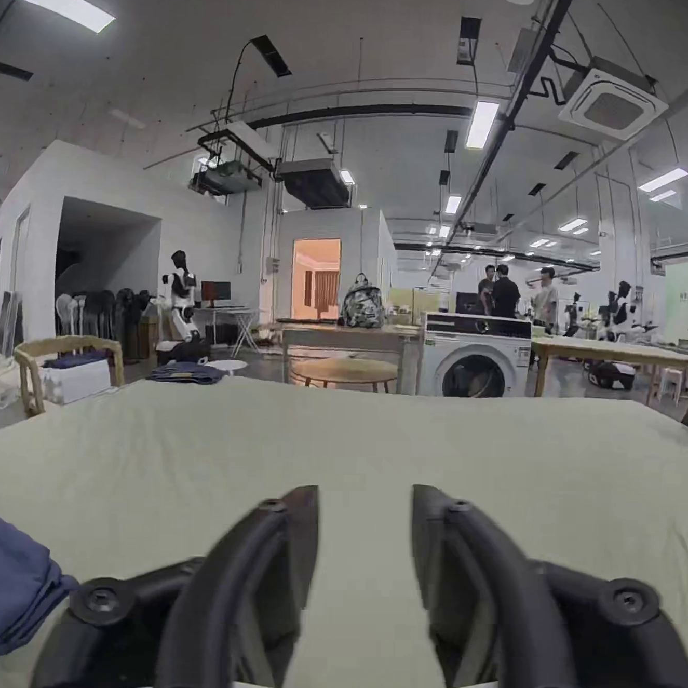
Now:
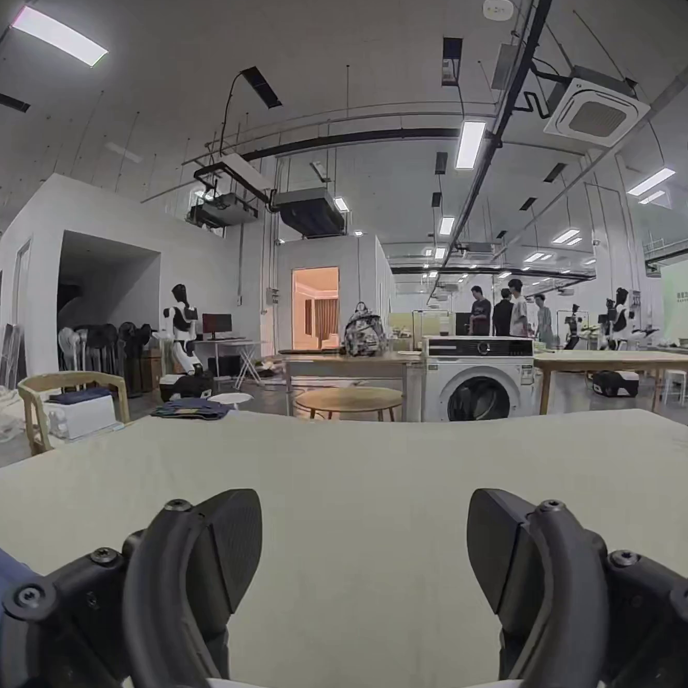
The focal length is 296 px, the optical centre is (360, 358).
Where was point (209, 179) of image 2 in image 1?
[213, 146]
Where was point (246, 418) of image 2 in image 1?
[240, 383]
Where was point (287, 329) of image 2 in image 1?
[287, 299]
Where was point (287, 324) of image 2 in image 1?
[286, 293]
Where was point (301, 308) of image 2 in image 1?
[301, 279]
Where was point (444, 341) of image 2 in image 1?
[443, 317]
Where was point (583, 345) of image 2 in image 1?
[582, 334]
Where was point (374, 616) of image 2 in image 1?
[357, 585]
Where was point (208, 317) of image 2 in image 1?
[207, 284]
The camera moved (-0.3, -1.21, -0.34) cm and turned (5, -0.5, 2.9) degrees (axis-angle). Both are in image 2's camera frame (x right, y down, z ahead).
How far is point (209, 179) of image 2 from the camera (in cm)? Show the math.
Match in image 1: (213, 146)
Lens distortion: too large to triangulate
Estimated depth ≈ 446.2 cm
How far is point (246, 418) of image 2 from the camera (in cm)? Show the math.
Match in image 1: (240, 383)
Lens distortion: too large to triangulate
Estimated depth ≈ 101.4 cm
